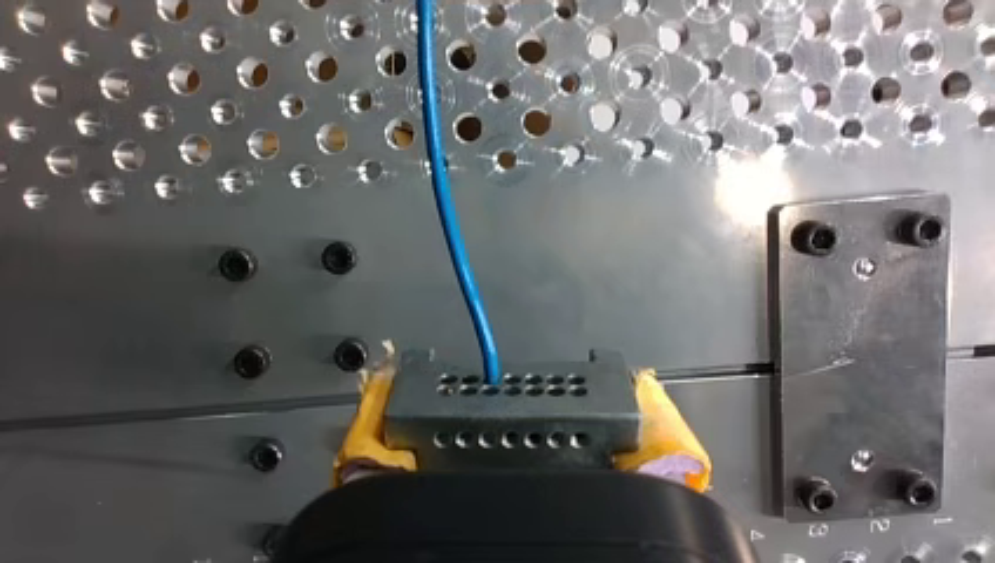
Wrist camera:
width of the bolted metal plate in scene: 5.0 centimetres
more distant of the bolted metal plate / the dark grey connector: the bolted metal plate
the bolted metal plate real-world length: 10.0 centimetres
